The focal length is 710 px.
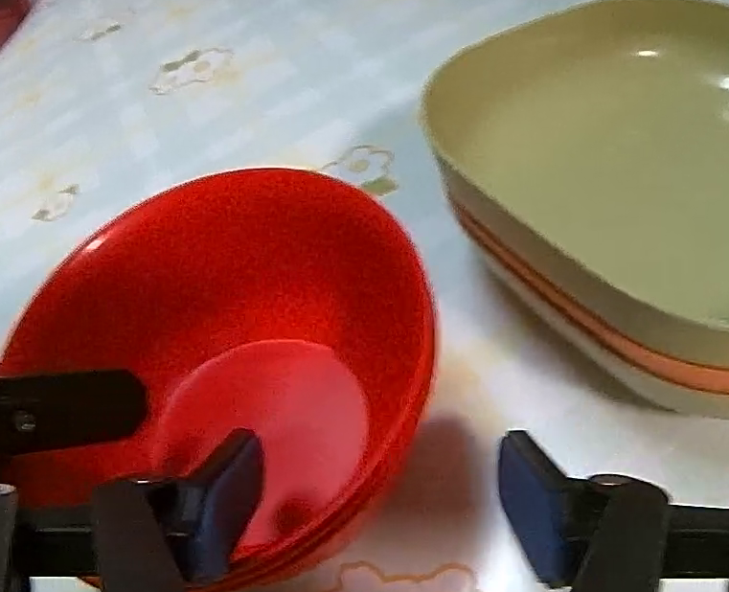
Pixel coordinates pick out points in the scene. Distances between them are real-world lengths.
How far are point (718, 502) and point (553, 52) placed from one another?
16.1 cm

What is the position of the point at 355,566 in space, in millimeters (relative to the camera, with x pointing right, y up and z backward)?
(-3, -73, -183)

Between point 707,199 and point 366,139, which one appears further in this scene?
point 366,139

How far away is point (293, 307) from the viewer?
0.652 ft

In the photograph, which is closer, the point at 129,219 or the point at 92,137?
the point at 129,219

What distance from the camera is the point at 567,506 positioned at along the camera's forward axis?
9.2cm

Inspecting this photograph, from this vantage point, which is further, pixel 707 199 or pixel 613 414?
pixel 707 199

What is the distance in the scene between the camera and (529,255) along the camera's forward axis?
170 millimetres

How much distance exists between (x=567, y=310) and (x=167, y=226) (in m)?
0.12

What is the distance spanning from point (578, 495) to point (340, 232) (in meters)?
0.10

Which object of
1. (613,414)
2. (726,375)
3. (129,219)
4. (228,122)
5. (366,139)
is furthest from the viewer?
(228,122)

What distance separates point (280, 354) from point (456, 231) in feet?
0.26

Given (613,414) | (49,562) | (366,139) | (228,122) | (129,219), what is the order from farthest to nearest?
(228,122)
(366,139)
(129,219)
(613,414)
(49,562)

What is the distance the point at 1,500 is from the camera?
8.4 cm

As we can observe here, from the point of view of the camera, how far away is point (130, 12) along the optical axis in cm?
46.1

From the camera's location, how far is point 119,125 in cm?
35.7

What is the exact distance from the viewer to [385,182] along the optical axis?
0.27 m

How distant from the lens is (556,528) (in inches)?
3.64

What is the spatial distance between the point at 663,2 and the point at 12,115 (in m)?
0.38

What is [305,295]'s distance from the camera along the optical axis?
196mm

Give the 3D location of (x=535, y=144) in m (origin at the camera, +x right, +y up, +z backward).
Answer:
(0.058, 0.052, -0.237)

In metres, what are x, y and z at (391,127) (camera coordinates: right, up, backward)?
(0.011, 0.069, -0.289)

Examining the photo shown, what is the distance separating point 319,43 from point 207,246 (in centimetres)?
18.6
